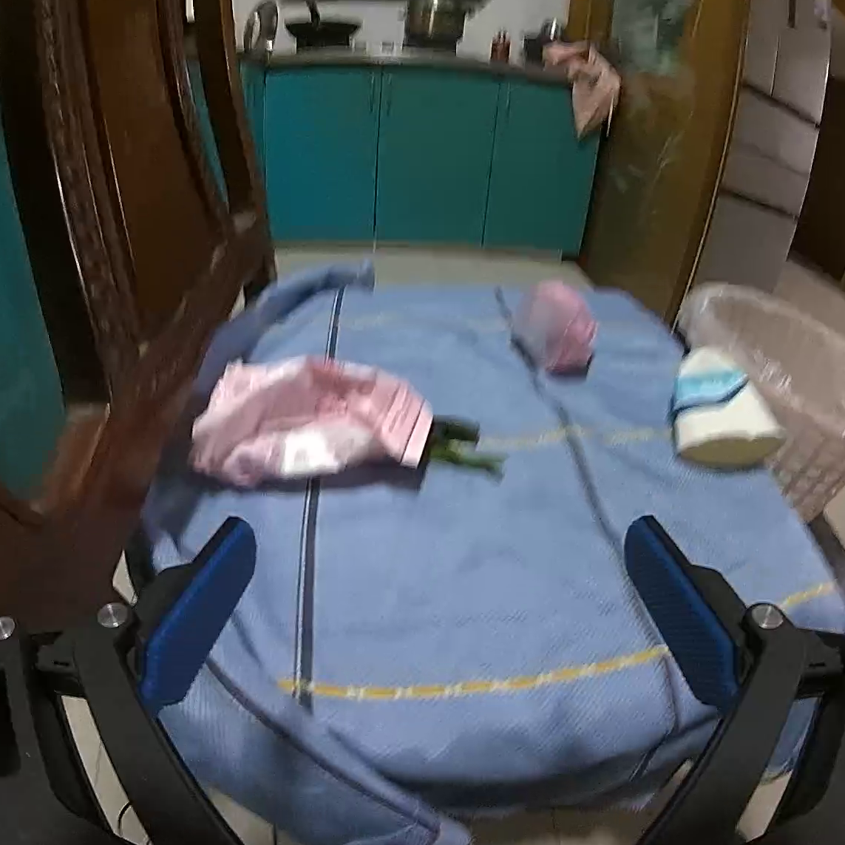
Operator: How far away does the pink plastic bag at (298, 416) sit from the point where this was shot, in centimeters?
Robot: Roughly 25.6 centimeters.
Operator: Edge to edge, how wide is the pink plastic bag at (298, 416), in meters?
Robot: I'd put it at 0.067 meters.
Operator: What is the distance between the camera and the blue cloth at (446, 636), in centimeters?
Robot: It's 18.8 centimeters away.
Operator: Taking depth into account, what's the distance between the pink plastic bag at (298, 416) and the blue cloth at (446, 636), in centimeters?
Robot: ~14.7 centimeters
